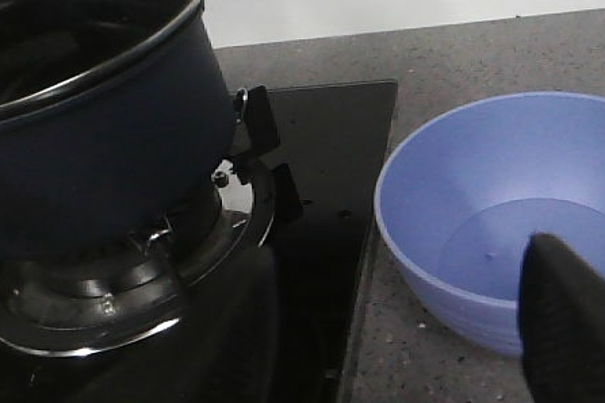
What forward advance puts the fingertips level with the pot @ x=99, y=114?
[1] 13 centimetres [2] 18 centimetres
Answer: [2] 18 centimetres
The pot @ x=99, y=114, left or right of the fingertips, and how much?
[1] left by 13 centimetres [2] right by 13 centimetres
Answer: [1] left by 13 centimetres
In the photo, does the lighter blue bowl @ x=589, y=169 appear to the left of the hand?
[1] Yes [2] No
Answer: [2] No
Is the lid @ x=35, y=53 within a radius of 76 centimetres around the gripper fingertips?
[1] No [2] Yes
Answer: [2] Yes
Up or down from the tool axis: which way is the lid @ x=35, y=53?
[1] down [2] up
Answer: [1] down
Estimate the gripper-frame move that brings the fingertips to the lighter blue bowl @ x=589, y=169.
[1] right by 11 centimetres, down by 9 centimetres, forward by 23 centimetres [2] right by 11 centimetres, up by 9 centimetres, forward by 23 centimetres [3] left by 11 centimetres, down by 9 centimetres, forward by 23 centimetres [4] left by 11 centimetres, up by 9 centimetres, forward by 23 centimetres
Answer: [1] right by 11 centimetres, down by 9 centimetres, forward by 23 centimetres
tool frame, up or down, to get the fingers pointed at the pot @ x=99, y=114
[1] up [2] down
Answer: [2] down
